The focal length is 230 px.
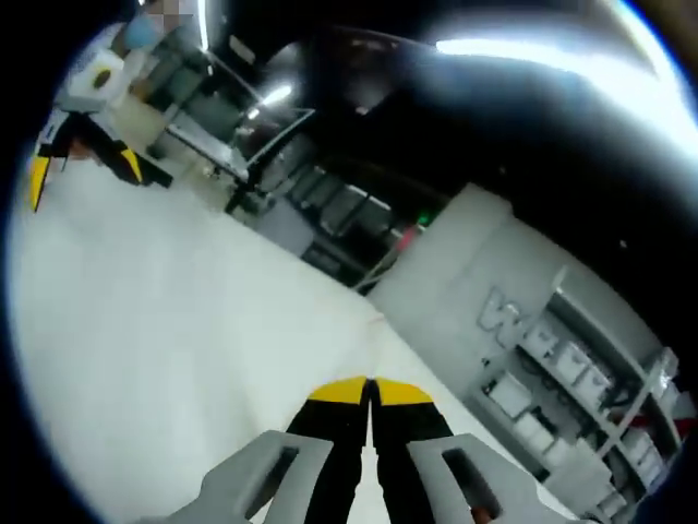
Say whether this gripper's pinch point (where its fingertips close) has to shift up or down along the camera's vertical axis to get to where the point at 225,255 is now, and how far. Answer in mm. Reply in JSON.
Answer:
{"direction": "up", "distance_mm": 87}

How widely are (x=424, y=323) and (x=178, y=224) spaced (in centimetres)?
238.3

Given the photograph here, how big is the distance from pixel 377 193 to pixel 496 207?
197.7cm

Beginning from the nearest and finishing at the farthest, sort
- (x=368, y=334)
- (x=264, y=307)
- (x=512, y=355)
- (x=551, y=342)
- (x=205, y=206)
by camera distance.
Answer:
(x=264, y=307) < (x=205, y=206) < (x=368, y=334) < (x=551, y=342) < (x=512, y=355)

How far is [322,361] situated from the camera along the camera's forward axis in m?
0.376

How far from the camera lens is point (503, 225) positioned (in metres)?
2.362

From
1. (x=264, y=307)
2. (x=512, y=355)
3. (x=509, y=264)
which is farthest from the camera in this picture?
(x=509, y=264)

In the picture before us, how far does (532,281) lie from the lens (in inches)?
80.65

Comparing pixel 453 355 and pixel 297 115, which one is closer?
pixel 297 115

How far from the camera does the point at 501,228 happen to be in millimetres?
2364

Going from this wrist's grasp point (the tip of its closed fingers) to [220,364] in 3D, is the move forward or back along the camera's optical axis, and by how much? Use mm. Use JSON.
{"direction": "forward", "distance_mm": 76}

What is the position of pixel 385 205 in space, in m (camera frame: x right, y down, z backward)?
(0.362, -1.062, -3.605)

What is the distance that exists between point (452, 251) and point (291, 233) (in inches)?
69.70

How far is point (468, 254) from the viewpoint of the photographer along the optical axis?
243.1 cm

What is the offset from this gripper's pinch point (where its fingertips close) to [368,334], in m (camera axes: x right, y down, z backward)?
(0.004, 0.138, -0.566)

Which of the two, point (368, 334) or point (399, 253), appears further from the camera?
point (399, 253)

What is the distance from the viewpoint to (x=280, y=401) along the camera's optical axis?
8.99 inches

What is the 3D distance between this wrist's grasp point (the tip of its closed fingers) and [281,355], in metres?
0.231

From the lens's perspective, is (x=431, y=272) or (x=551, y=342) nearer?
(x=551, y=342)

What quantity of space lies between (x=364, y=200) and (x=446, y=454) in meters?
3.960

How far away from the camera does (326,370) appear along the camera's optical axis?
0.361 metres

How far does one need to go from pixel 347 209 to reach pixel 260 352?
12.394 feet

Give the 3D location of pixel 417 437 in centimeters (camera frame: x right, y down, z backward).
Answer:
(1.8, 5.5, -6.1)

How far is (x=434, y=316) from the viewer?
2.373 meters

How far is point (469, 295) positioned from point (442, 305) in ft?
1.054

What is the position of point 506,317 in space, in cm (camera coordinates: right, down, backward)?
(149.7, 47.2, -204.9)

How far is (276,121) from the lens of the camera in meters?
0.560
